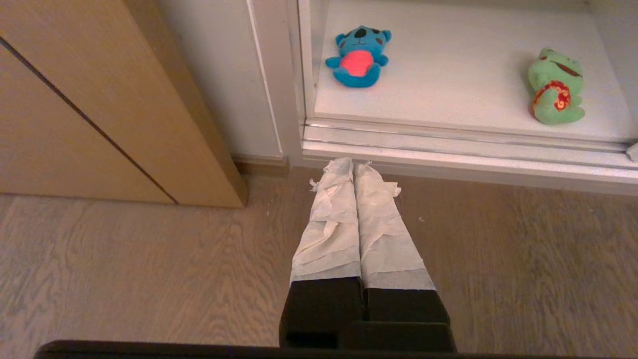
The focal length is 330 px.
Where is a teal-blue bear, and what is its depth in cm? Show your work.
Location: (358, 57)
Edge pixels: (352, 86), (363, 25)
Apparent size = √((363 − 352)² + (86 − 25)²) = 62 px
Physical size ≈ 15.2 cm
Depth = focal length × physical size ÷ apparent size = 330 × 15.2 ÷ 62 = 80.9 cm
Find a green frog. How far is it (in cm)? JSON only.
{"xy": [554, 85], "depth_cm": 70.8}
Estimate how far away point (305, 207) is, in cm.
74.2
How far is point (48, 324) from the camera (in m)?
0.64
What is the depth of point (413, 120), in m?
0.75
